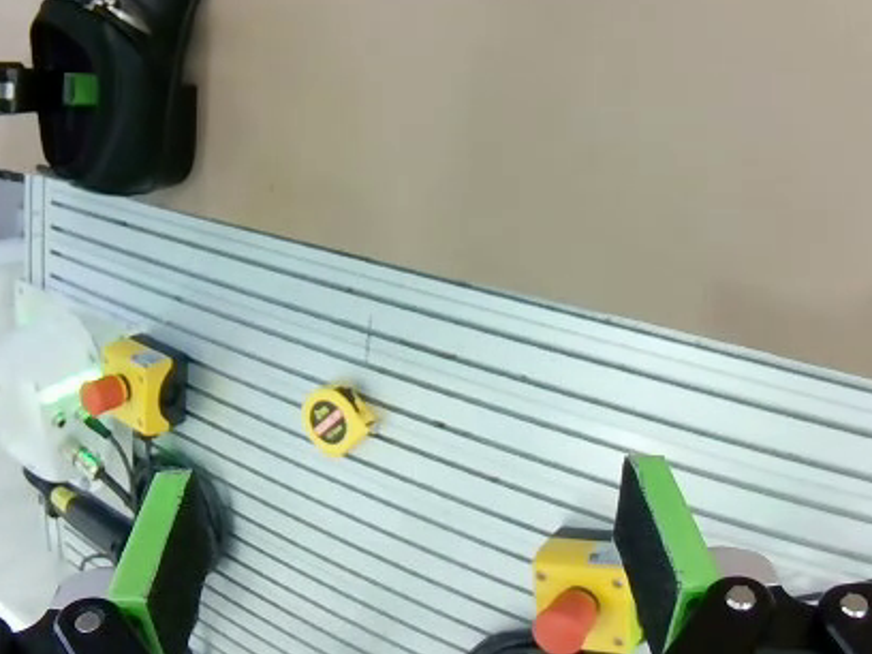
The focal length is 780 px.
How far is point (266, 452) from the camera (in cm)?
73.3
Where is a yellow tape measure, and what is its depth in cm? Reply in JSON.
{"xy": [340, 419], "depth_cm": 64.9}
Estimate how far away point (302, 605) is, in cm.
75.0
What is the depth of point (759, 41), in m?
0.326
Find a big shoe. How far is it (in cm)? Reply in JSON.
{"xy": [116, 18], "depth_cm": 44.8}
